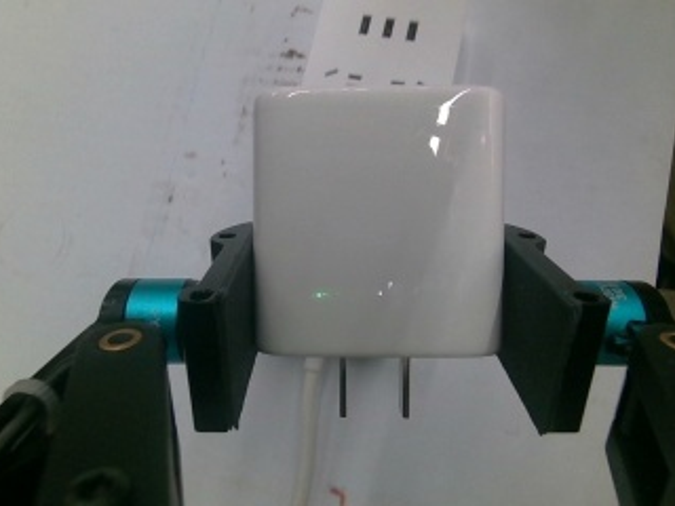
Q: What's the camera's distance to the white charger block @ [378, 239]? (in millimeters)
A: about 88 millimeters
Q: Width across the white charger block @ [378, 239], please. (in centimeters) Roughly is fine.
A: about 5 centimeters
